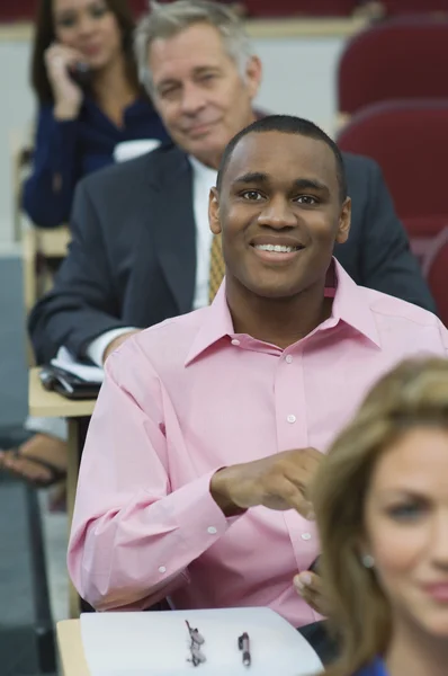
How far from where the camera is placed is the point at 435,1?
10.2 meters

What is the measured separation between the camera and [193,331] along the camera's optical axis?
307 centimetres

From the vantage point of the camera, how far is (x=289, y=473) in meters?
2.46

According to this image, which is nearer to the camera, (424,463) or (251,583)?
(424,463)

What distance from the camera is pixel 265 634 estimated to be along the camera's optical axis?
251 cm

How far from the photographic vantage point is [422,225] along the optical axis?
599cm

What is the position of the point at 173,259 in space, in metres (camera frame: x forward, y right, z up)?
(4.51, -0.10, 0.15)

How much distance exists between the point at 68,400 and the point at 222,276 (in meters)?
0.47

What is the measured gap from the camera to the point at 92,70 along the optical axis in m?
7.23

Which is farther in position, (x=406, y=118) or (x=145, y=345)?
(x=406, y=118)

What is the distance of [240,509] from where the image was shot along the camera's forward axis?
2753 millimetres

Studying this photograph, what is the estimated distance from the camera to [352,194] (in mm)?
4348

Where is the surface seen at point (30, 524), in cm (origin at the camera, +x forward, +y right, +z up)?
(591, -48, -47)

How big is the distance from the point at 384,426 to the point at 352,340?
4.59 feet

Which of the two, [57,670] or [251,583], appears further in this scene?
[57,670]

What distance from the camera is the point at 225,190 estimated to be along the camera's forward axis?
3.09 m

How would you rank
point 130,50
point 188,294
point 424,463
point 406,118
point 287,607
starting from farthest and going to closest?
point 130,50
point 406,118
point 188,294
point 287,607
point 424,463

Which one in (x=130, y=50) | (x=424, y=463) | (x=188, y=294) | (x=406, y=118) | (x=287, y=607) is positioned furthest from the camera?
(x=130, y=50)

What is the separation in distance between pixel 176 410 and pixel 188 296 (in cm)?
148

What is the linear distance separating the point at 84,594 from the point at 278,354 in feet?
1.28

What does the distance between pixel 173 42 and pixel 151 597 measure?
6.79 feet

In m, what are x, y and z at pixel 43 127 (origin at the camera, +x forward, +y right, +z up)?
(7.00, -0.53, 0.62)

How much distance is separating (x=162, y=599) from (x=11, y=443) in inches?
144
